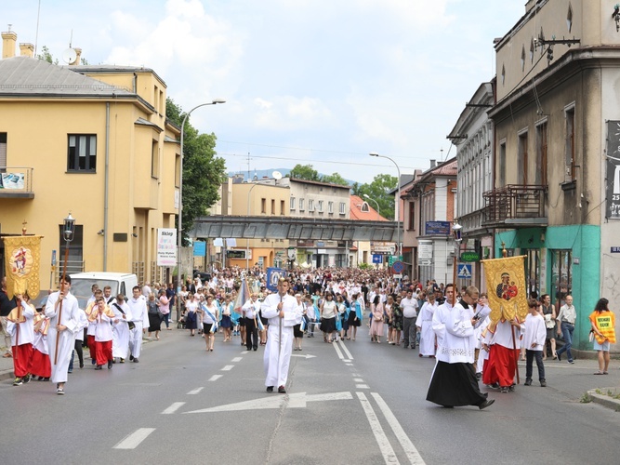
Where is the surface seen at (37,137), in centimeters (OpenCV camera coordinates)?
(-1160, -406, 4174)

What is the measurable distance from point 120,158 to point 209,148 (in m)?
26.8

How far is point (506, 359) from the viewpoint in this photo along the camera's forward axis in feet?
57.2

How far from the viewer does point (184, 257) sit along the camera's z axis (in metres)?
60.6

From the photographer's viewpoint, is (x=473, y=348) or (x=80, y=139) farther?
(x=80, y=139)

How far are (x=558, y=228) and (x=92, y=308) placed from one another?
1383cm

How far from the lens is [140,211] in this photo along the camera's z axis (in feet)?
146

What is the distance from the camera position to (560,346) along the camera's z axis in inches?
988

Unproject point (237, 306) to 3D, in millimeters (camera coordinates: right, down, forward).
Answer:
(-2176, 2218, 29409)

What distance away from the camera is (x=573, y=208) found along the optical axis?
26943mm

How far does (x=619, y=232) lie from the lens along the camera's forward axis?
25.7 metres

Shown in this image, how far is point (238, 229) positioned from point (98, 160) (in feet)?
95.5

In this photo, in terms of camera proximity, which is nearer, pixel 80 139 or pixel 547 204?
pixel 547 204

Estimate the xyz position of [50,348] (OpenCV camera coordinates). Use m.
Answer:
(-4.55, 2.03, 17.21)

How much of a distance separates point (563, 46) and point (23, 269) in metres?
17.4

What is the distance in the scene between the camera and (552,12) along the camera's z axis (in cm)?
2955

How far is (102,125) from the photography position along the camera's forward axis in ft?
137

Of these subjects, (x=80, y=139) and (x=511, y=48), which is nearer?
(x=511, y=48)

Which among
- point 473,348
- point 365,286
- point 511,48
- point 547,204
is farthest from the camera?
point 365,286

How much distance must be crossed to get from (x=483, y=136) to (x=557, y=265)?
14.8 m

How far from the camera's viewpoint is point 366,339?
37.1 metres

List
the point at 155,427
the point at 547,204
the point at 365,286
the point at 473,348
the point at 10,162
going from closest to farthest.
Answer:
the point at 155,427
the point at 473,348
the point at 547,204
the point at 10,162
the point at 365,286

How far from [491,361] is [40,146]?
94.8ft
